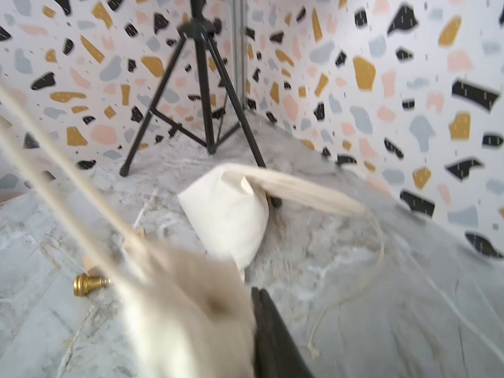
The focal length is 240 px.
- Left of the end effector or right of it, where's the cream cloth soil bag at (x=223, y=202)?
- left
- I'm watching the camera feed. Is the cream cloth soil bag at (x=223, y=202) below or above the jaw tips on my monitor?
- above
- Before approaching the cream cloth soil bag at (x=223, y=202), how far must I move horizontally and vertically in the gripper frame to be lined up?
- left by 1.3 centimeters, then down by 10.4 centimeters
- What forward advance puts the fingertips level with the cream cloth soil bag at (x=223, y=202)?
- roughly 21.2 centimeters
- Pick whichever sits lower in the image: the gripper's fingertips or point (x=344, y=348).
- point (x=344, y=348)
